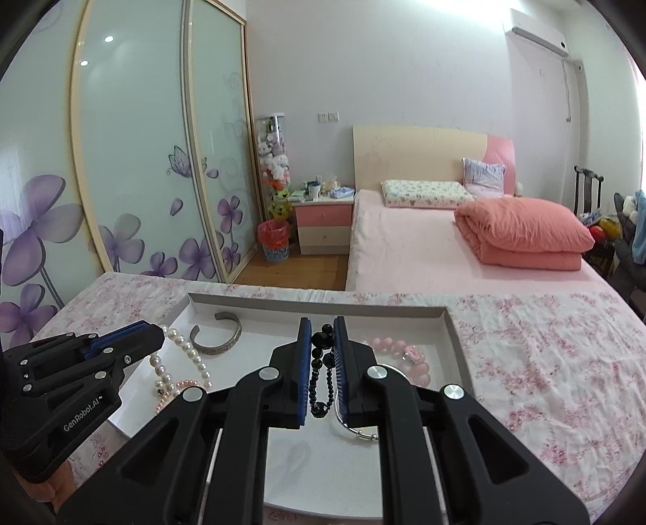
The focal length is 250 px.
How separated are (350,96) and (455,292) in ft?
5.765

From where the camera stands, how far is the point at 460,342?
0.651 feet

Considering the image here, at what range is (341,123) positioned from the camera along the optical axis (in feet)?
6.068

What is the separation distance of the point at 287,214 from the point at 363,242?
1.025 m

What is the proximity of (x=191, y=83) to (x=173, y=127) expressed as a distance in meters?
0.319

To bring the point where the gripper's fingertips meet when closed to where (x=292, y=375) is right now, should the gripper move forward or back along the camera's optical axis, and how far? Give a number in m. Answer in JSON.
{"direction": "back", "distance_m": 0.051}

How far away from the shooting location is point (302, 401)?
0.223 feet

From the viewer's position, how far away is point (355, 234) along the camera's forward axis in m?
1.315

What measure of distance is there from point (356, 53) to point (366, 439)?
7.651 feet

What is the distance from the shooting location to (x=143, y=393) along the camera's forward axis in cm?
19.0

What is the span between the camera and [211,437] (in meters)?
0.057

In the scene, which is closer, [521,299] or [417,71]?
[521,299]

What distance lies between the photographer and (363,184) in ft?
6.499

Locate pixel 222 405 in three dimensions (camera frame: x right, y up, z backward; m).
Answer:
(-0.032, -0.046, -0.066)

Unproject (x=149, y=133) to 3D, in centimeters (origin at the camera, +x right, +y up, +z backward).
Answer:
(-87.0, 65.1, -90.6)

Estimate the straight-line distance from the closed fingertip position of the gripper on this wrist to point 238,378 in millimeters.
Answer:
148

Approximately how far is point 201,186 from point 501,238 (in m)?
1.613

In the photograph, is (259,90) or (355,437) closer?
(355,437)

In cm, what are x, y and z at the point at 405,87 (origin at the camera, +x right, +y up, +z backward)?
(68.6, 144.0, -160.6)

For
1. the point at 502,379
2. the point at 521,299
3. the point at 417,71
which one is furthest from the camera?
the point at 417,71

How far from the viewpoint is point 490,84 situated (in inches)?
54.79

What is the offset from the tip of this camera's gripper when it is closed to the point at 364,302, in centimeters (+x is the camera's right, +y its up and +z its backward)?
(5.4, -1.6, -19.1)

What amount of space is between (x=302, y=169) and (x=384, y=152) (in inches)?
28.70

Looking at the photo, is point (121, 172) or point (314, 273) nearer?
point (121, 172)

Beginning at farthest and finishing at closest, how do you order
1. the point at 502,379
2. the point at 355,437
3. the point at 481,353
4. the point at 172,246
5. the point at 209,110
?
1. the point at 209,110
2. the point at 172,246
3. the point at 481,353
4. the point at 502,379
5. the point at 355,437

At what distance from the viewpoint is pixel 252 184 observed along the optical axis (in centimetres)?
206.7

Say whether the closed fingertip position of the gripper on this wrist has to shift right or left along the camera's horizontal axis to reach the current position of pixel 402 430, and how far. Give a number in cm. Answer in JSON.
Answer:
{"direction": "right", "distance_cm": 1.9}
